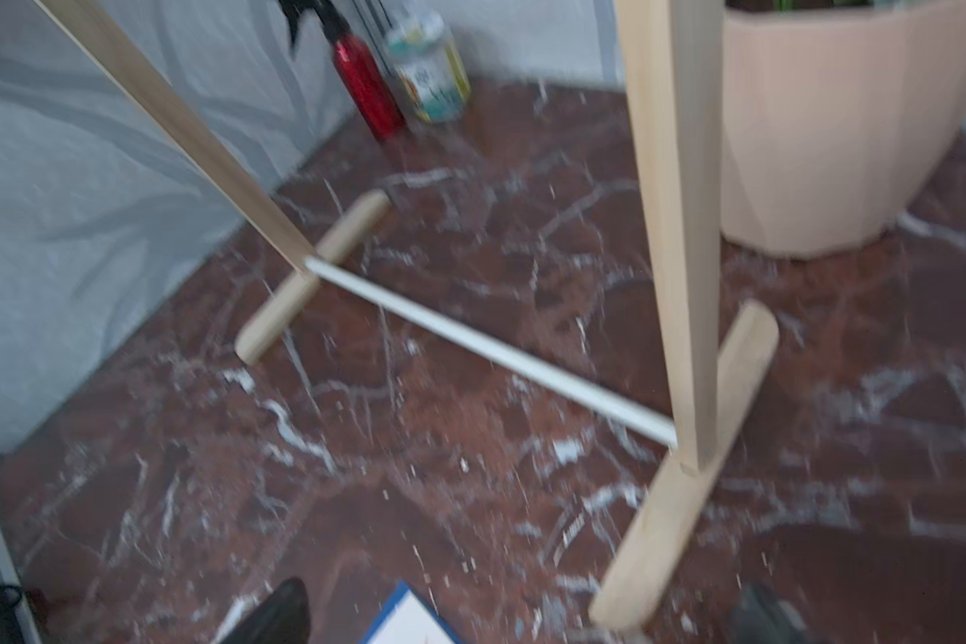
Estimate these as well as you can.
[INFO] jaw tips to the white dowel forward along the gripper's pointing direction: 20.4 cm.
[INFO] L/R of the white dowel w.r.t. gripper: Right.
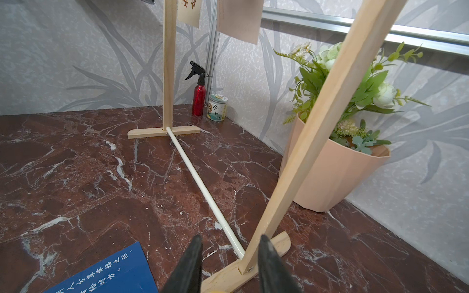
[INFO] jaw tips to the calligraphy card near (121, 273) forward along the gripper's pointing direction: 6.8 cm.
[INFO] L/R of the calligraphy card near (121, 273) w.r.t. gripper: Left.
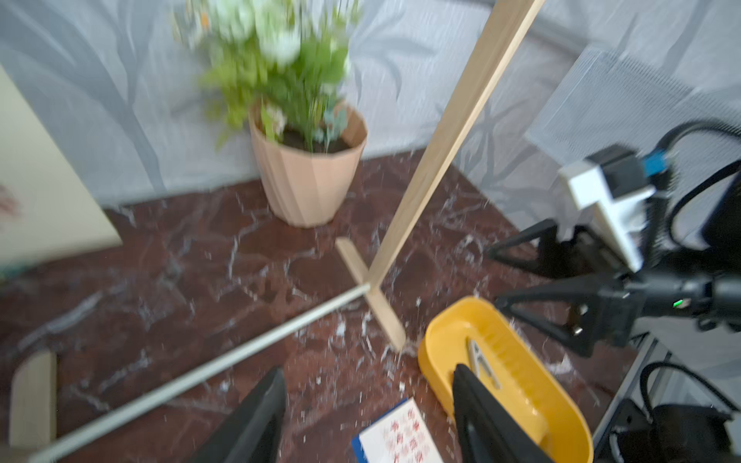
[INFO] jaw tips to the thin white bar near (155, 397) forward along the gripper's pointing direction: 12.8 cm.
[INFO] L/R of the thin white bar near (155, 397) w.r.t. gripper: Left.
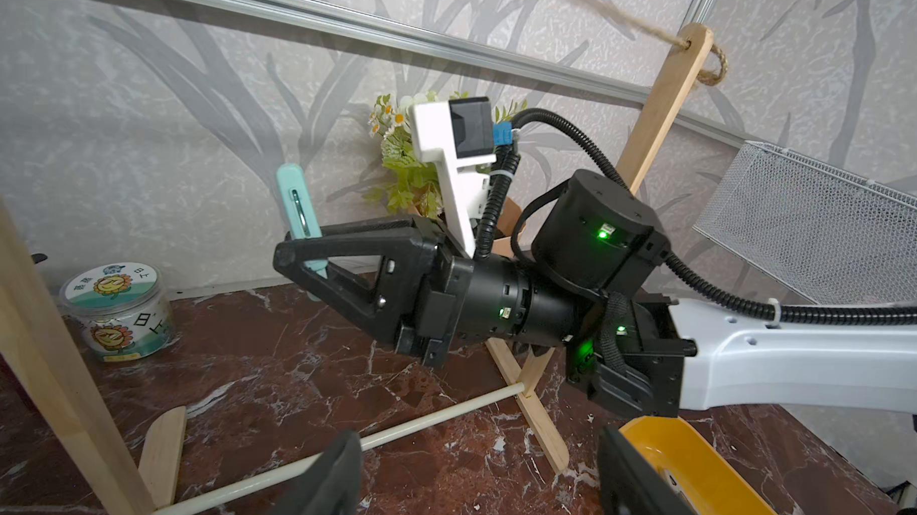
[INFO] jaw tips to the thin white bar near (202, 502) forward along the gripper's pointing direction: 11.7 cm.
[INFO] L/R of the teal clothespin w.r.t. gripper: Left.
